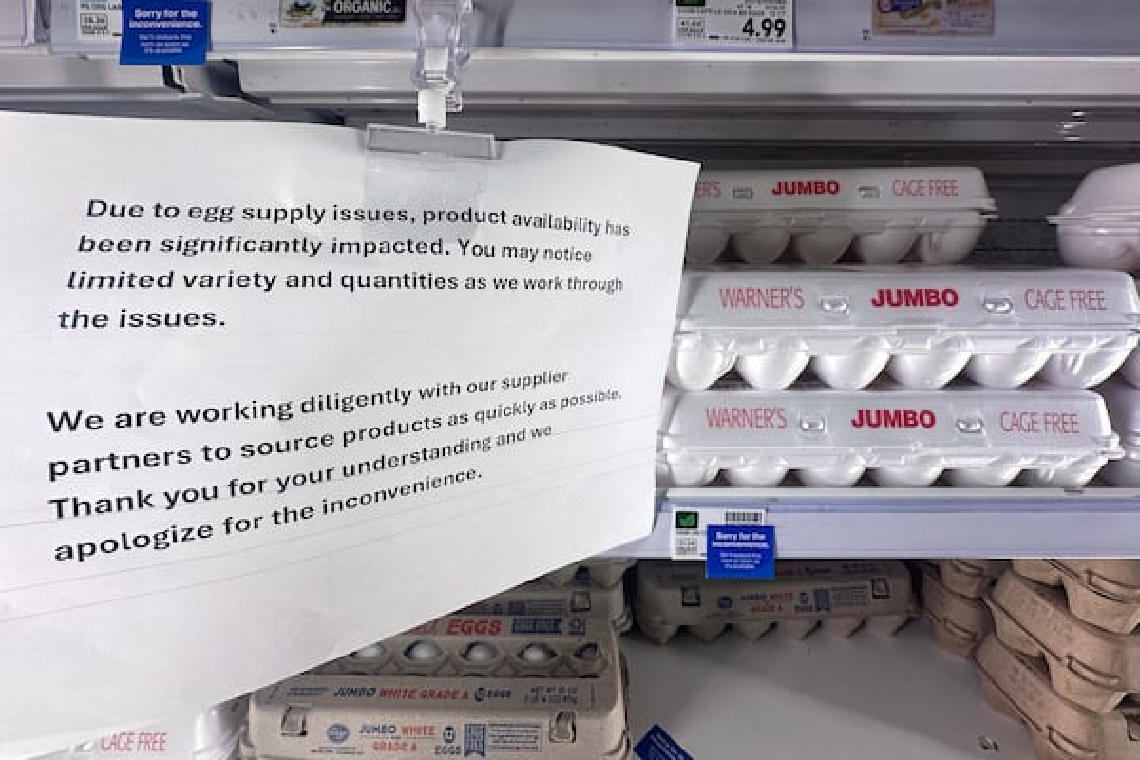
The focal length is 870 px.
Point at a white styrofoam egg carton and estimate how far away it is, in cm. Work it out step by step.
Position in the image: (886, 436)
Opposite edges: (658, 439), (1118, 439)
Size in the image = 1118 - 658 = 460 px
Actual size ~ 30.6 cm
Depth = focal length * actual size / size in the image = 870 * 30.6 / 460 = 57.9 cm
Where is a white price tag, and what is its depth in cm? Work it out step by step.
Position in the image: (700, 523)
Opposite edges: (669, 538), (764, 510)
Size in the image = sqrt((764 - 669)**2 + (538 - 510)**2) = 99 px
Actual size ~ 6.6 cm
Depth = focal length * actual size / size in the image = 870 * 6.6 / 99 = 58.0 cm
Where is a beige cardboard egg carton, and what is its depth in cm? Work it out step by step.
Position in the image: (774, 599)
Opposite edges: (635, 603), (912, 595)
Size in the image = sqrt((912 - 635)**2 + (603 - 595)**2) = 277 px
Actual size ~ 28.2 cm
Depth = focal length * actual size / size in the image = 870 * 28.2 / 277 = 88.6 cm
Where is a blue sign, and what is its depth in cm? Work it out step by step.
Position in the image: (740, 551)
Opposite edges: (705, 551), (774, 550)
Size in the image = sqrt((774 - 705)**2 + (551 - 550)**2) = 69 px
Actual size ~ 4.5 cm
Depth = focal length * actual size / size in the image = 870 * 4.5 / 69 = 56.7 cm
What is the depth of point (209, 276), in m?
0.408
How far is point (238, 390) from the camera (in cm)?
41.6
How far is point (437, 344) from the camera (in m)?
0.454
